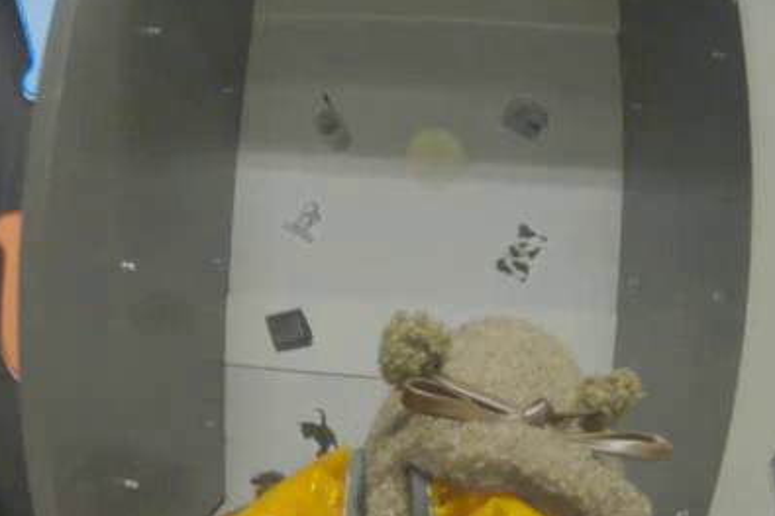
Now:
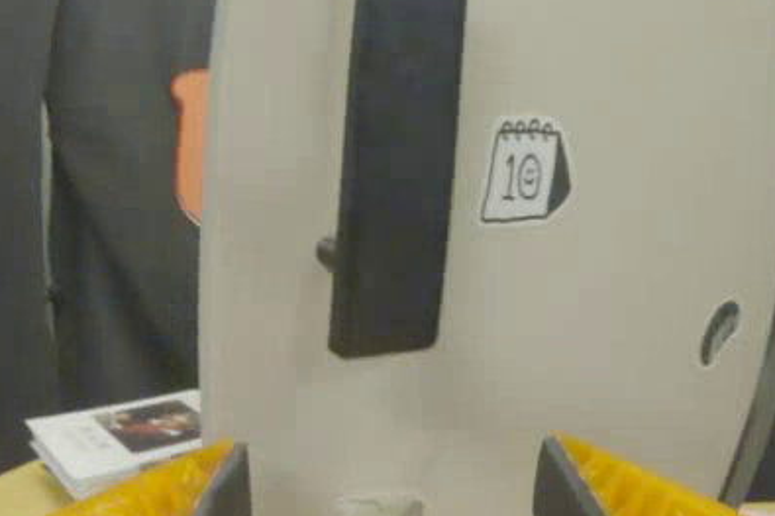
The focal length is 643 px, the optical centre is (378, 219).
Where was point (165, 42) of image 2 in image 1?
out of view
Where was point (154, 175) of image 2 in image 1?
out of view
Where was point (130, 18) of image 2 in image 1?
out of view
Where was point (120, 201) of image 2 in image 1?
out of view
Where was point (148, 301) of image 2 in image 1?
out of view
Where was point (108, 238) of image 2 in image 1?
out of view
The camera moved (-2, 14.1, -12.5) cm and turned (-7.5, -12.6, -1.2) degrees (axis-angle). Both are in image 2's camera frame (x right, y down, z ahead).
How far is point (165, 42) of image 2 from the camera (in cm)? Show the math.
In image 1: out of view, so can't triangulate
Depth by eye ≈ 103.8 cm
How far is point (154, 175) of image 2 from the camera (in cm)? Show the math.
In image 1: out of view, so can't triangulate
Depth by eye ≈ 104.2 cm
